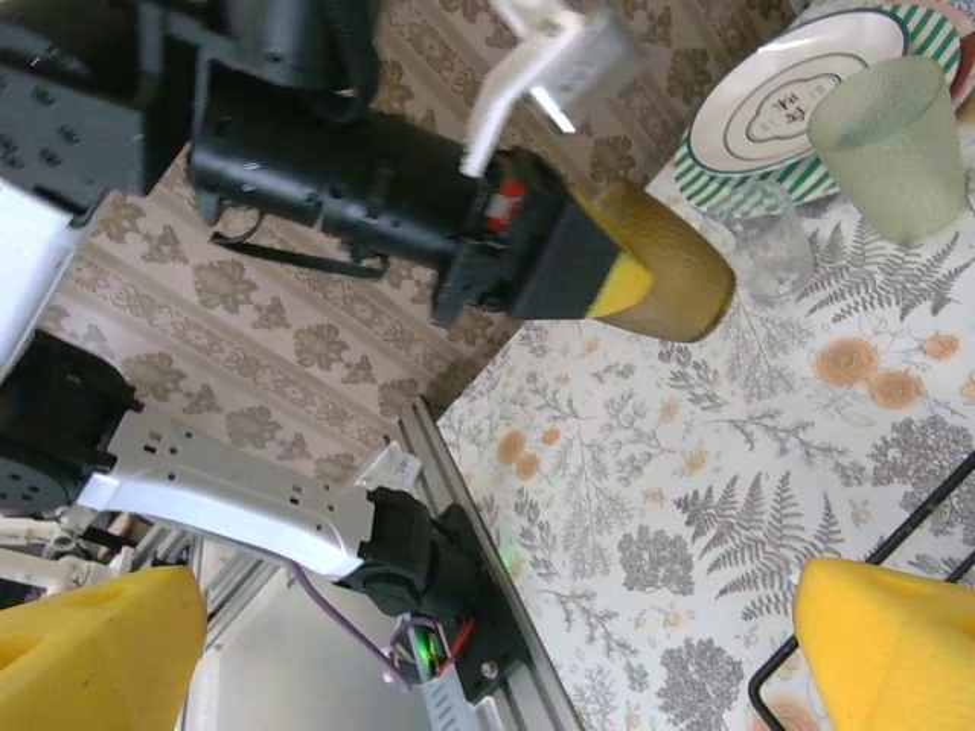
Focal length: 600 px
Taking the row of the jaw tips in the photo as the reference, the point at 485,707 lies below it.
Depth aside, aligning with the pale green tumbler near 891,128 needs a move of 25.7 cm to the right and 5.0 cm up.
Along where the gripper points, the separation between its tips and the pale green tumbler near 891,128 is 33.2 cm.
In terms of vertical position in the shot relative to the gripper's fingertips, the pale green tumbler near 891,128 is further up.
